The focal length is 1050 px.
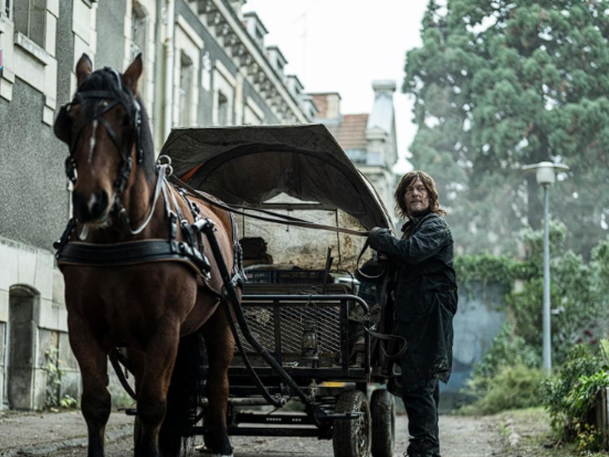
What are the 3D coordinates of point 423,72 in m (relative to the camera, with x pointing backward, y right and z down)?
(-54.63, 6.14, -8.03)

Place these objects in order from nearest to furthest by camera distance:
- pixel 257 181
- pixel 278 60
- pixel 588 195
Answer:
1. pixel 257 181
2. pixel 278 60
3. pixel 588 195

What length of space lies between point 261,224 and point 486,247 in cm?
4206

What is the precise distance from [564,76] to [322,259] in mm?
42263

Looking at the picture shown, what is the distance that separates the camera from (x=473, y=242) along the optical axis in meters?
51.7

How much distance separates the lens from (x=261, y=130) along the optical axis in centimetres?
920

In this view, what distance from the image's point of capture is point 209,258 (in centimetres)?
679

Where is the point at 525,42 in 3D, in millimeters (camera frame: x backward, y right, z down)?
(-51617, 10729, -9053)

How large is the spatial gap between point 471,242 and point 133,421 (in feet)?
129

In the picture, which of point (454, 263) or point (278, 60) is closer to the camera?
point (454, 263)

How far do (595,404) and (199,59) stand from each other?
47.1 feet

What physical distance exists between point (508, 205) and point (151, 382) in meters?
47.1

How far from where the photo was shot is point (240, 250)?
783cm

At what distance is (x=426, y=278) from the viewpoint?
7.73 m

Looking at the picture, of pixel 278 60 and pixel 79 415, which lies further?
pixel 278 60

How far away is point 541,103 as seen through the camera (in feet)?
161

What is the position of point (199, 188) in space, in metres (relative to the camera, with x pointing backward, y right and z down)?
(-9.77, -0.98, -0.37)

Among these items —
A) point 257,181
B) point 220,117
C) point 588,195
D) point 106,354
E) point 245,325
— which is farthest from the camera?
point 588,195

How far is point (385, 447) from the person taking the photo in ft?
32.4

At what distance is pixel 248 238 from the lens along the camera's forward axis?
420 inches

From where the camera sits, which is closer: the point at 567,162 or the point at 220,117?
the point at 220,117

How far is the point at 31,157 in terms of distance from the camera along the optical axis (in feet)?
45.1

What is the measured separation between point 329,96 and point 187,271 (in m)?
41.2
